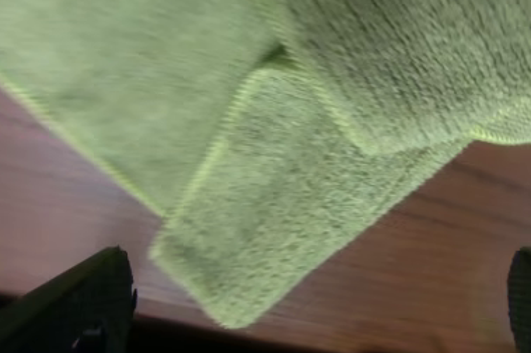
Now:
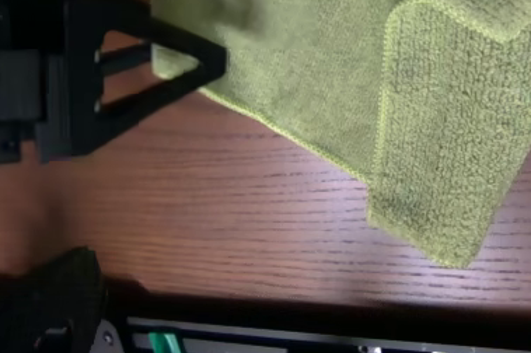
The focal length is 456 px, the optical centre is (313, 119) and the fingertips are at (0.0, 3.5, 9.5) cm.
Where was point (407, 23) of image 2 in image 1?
[274, 80]
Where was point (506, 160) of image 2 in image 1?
[322, 256]
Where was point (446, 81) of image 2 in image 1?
[292, 158]
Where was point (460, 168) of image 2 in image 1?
[274, 252]
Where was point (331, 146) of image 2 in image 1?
[129, 169]
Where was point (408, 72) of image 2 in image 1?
[254, 132]
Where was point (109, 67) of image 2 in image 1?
out of view
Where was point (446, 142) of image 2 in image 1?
[269, 220]
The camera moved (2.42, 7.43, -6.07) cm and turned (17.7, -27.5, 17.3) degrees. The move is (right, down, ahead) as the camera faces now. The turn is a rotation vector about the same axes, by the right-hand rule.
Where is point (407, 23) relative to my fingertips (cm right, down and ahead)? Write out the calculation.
In image 1: (274, 80)
Lens distortion: small
Corrected for the turn = (274, 80) rotated by (-17.7, 27.5, -17.3) degrees = (515, 205)
Shift in y = 205 - 23 = 182 px
Pixels from centre = 205 - 119 = 86 px
Depth = (focal length × move down - pixels from centre × move ahead) / shift = (456 × 7.43 - 86 × (-6.07)) / 182 = (3388.08 - (-522.02)) / 182 = 3910.1 / 182 = 21.5 cm
Right of the camera = (x - centre x) × depth / focal length = (407 - 313) × 21.5 / 456 = 4.4 cm
Down from the camera = (y - centre y) × depth / focal length = (23 - 119) × 21.5 / 456 = -4.5 cm
Offset = (right, down, depth) - fingertips = (4.4, -4.5, 21.5) - (0.0, 3.5, 9.5) = (4.4, -8.0, 12.0) cm
Between the fingers? no
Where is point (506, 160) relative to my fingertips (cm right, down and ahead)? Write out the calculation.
In image 1: (322, 256)
Lens distortion: small
Corrected for the turn = (322, 256) rotated by (-17.7, 27.5, -17.3) degrees = (672, 423)
Shift in y = 423 - 160 = 263 px
Pixels from centre = 423 - 119 = 304 px
Depth = (focal length × move down - pixels from centre × move ahead) / shift = (456 × 7.43 - 304 × (-6.07)) / 263 = (3388.08 - (-1845.28)) / 263 = 5233.36 / 263 = 19.9 cm
Right of the camera = (x - centre x) × depth / focal length = (506 - 313) × 19.9 / 456 = 8.4 cm
Down from the camera = (y - centre y) × depth / focal length = (160 - 119) × 19.9 / 456 = 1.8 cm
Offset = (right, down, depth) - fingertips = (8.4, 1.8, 19.9) - (0.0, 3.5, 9.5) = (8.4, -1.7, 10.4) cm
Between the fingers? no
